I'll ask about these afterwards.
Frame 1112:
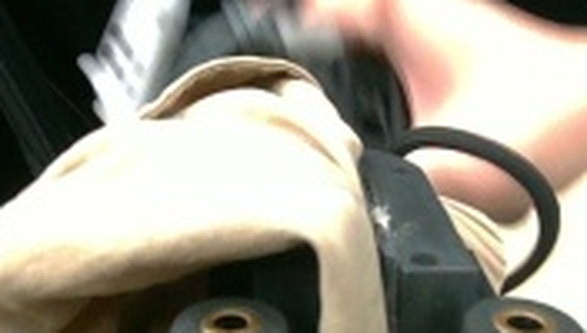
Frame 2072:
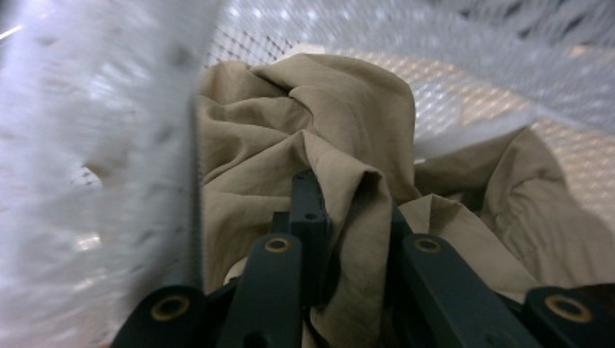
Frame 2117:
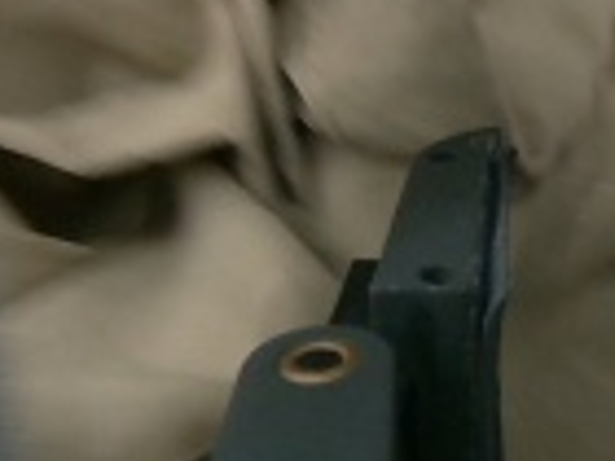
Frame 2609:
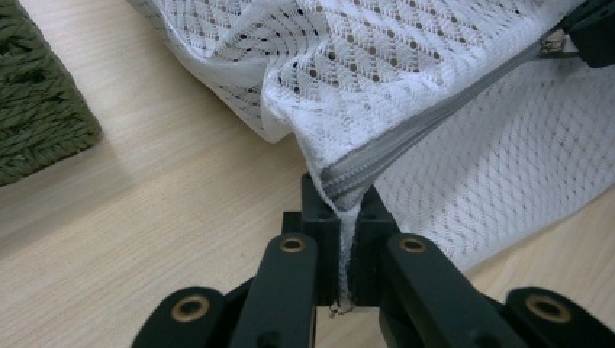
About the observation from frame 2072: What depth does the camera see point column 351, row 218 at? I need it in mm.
Roughly 77 millimetres from the viewpoint.
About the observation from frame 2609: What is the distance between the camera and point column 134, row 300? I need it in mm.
Roughly 120 millimetres.
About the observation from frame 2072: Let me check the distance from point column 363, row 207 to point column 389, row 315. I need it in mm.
I'd say 25 millimetres.
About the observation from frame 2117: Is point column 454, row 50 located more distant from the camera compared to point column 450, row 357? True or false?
True
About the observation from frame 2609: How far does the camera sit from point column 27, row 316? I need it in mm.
The camera is 113 millimetres from point column 27, row 316.
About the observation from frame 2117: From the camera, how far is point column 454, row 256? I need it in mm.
75 millimetres, roughly.
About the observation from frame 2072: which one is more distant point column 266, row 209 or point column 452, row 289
The farther one is point column 266, row 209.
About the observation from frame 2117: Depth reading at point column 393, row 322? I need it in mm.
Depth: 73 millimetres.
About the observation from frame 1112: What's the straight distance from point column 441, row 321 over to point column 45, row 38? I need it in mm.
roughly 1525 millimetres
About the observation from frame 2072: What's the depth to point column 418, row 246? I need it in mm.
Roughly 67 millimetres from the viewpoint.
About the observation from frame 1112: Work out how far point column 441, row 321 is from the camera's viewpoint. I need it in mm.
81 millimetres or so.
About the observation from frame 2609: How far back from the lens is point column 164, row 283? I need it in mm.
125 millimetres.
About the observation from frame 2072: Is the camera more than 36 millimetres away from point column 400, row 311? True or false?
True
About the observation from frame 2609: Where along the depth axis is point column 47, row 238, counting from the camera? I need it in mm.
130 millimetres or so.
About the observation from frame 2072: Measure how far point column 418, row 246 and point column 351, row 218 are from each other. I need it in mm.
That's roughly 17 millimetres.
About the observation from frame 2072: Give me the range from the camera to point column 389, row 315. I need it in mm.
Roughly 72 millimetres from the viewpoint.
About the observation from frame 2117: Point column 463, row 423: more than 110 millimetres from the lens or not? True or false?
False
